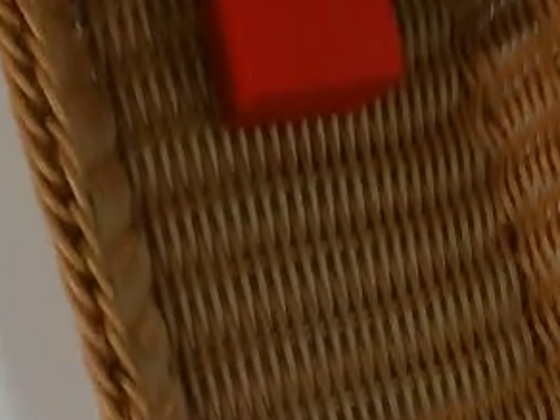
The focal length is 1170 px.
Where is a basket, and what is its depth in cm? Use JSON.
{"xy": [419, 290], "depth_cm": 40.4}
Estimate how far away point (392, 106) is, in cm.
40.9
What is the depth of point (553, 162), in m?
0.39
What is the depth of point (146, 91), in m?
0.39
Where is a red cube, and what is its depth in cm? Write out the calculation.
Pixel: (303, 18)
Edges: (214, 32), (392, 7)
Size in the image = √((392 - 214)² + (32 - 7)²) = 180 px
True size ≈ 5.5 cm
Distance = focal length × true size / size in the image = 1170 × 5.5 / 180 = 35.8 cm
